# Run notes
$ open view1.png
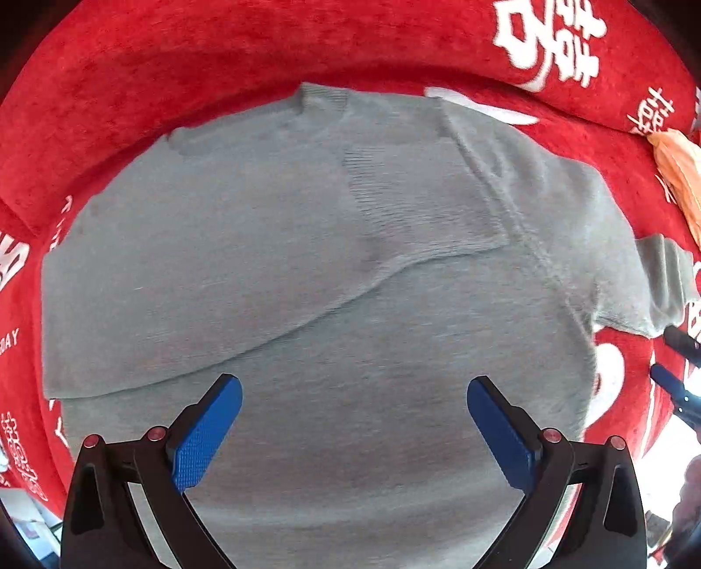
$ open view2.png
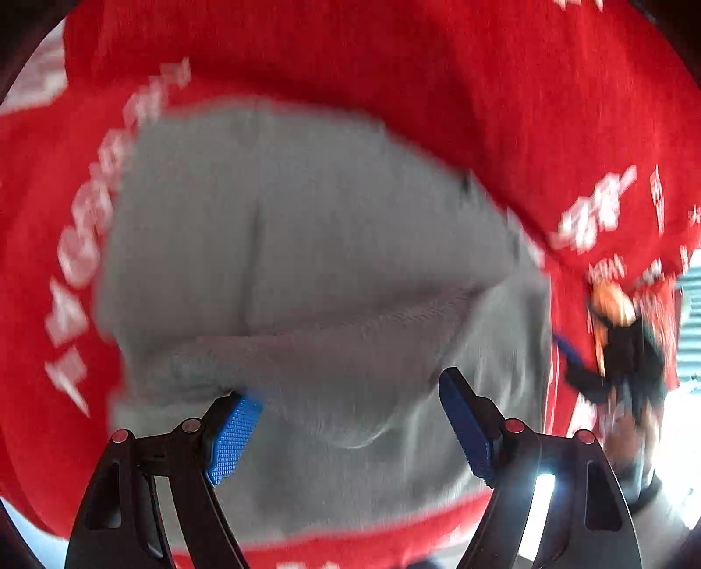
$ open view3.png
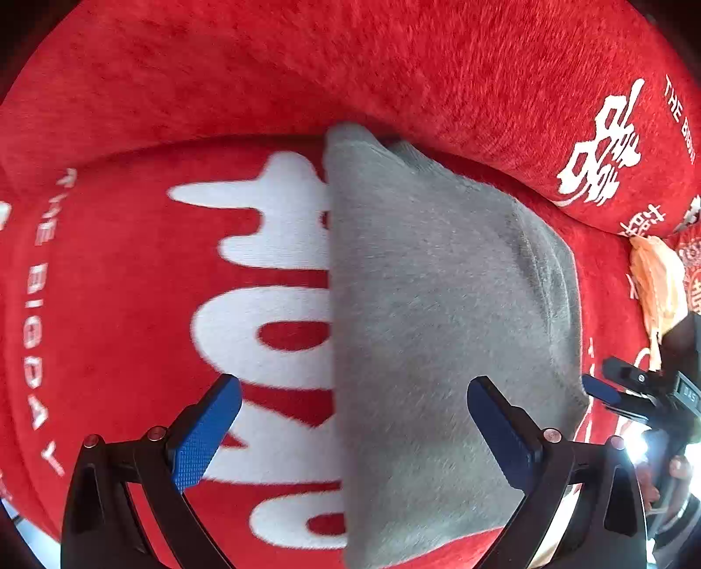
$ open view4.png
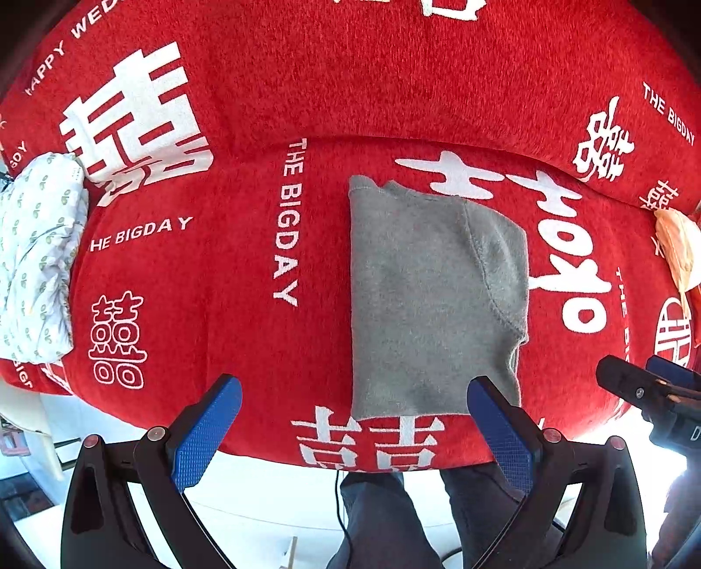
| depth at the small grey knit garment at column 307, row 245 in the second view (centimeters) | 17.2 |
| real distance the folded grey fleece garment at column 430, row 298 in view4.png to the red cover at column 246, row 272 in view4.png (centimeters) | 26.0 |
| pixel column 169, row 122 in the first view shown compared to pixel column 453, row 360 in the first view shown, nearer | pixel column 453, row 360 in the first view shown |
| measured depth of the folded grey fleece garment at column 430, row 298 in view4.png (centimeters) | 31.0 |
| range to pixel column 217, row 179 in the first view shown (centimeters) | 15.9 |
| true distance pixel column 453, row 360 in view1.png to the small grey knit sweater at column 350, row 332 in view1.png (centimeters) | 5.7 |
